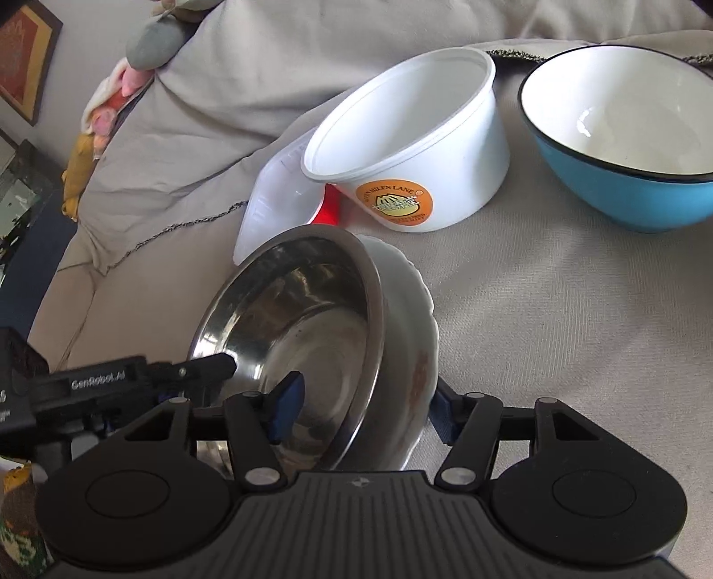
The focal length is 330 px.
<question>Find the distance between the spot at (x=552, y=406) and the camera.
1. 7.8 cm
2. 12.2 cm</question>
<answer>1</answer>
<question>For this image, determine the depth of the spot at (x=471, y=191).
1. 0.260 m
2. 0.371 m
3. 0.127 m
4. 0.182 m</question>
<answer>4</answer>
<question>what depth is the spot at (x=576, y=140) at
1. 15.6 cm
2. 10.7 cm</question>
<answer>1</answer>
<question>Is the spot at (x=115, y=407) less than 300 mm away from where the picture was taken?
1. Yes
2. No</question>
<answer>1</answer>
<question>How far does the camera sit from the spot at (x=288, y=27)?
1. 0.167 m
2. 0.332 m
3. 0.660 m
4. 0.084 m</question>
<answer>2</answer>
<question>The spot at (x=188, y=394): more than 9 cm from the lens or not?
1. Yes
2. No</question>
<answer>1</answer>
